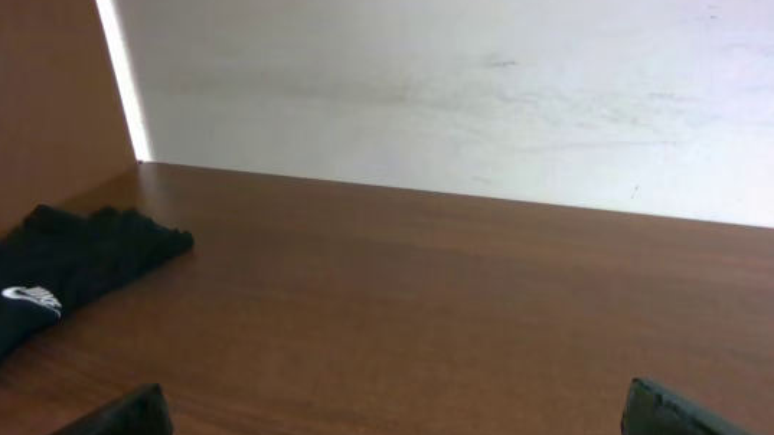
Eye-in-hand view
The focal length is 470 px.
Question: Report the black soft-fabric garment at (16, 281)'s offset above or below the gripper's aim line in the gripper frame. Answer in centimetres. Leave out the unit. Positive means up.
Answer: -12.5

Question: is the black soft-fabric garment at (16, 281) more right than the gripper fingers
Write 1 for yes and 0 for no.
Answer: 0

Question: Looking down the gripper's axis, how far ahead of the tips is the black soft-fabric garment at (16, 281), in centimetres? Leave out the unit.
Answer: 25.4

